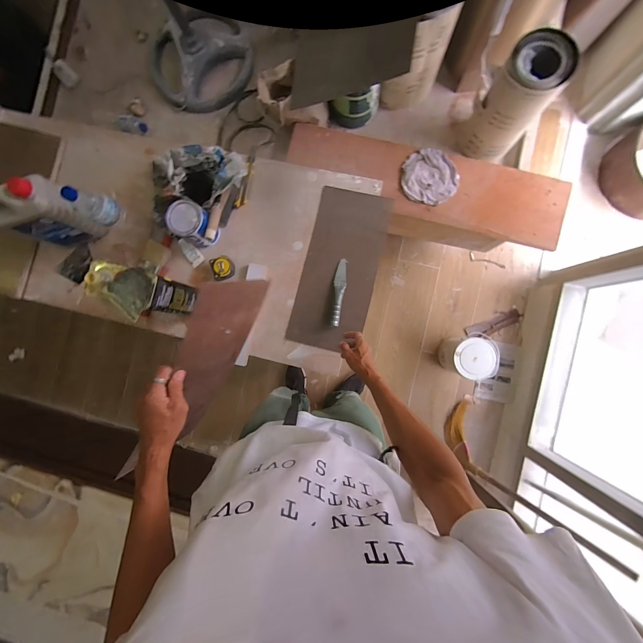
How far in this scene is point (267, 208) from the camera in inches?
34.82

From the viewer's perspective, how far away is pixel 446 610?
0.18 metres

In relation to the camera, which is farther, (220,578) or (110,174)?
(110,174)

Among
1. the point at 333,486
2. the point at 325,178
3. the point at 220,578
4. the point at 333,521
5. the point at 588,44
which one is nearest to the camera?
the point at 220,578

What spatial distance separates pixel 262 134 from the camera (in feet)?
3.67

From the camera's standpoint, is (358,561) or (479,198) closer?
(358,561)

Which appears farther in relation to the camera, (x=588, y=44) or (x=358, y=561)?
(x=588, y=44)

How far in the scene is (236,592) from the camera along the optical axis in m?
0.19

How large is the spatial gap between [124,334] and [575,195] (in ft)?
8.21

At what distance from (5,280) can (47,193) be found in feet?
1.91

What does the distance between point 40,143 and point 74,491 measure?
1198mm

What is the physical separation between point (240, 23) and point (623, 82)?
1.61 m

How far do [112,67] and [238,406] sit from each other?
159.0 centimetres

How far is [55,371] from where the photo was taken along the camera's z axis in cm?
151.9

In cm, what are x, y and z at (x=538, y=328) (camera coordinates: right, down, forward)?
(95.8, 3.0, 124.8)

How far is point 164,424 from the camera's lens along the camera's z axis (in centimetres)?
42.4

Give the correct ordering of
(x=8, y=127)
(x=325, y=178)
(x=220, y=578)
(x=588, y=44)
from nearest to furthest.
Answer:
(x=220, y=578) < (x=325, y=178) < (x=8, y=127) < (x=588, y=44)

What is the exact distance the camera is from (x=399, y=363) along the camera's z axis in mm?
1371

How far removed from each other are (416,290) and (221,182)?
968 mm

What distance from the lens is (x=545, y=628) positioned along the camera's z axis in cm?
17.4

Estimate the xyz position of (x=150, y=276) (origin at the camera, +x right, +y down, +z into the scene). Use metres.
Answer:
(-0.397, -0.104, 0.655)

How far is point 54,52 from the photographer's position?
118.3cm

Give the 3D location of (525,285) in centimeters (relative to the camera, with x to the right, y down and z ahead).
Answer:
(98.6, -17.6, 136.6)
